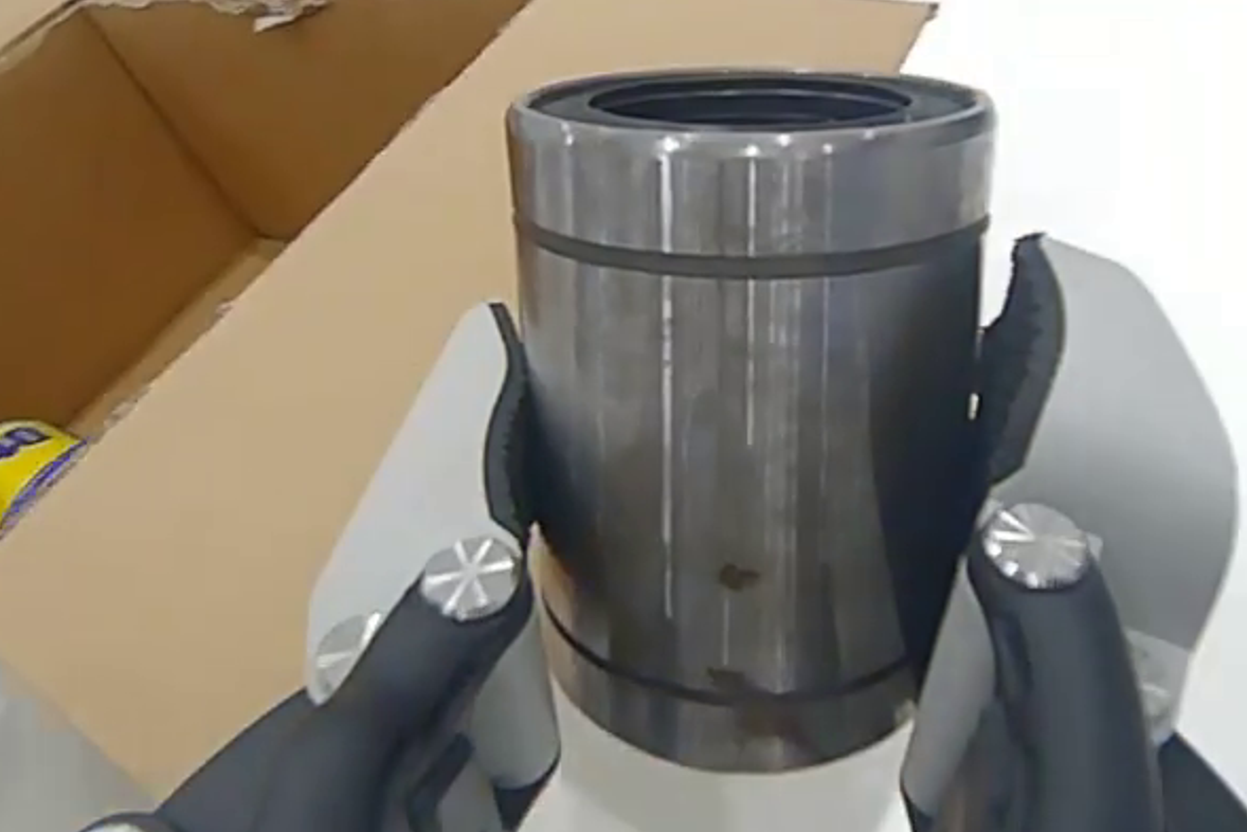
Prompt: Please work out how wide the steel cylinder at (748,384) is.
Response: I'd put it at 0.047 m.

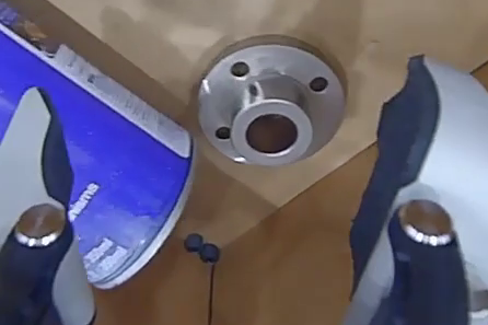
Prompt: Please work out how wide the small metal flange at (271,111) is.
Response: I'd put it at 0.056 m.

